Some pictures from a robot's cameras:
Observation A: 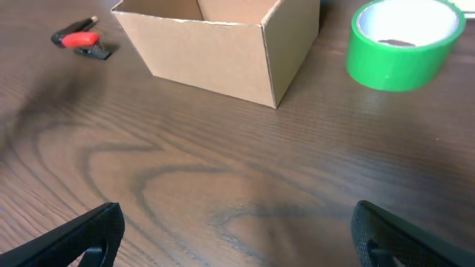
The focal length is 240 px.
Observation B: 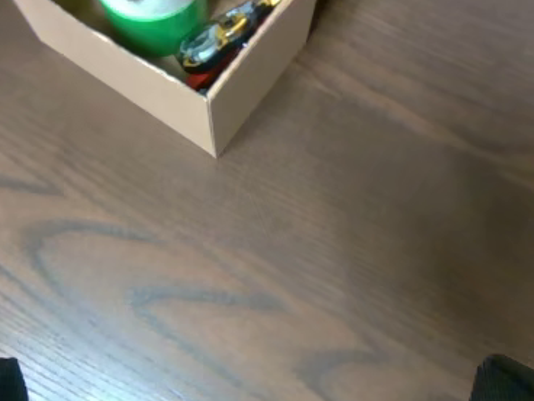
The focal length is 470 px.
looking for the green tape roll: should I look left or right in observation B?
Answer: Left.
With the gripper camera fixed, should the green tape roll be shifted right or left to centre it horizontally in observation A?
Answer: Left.
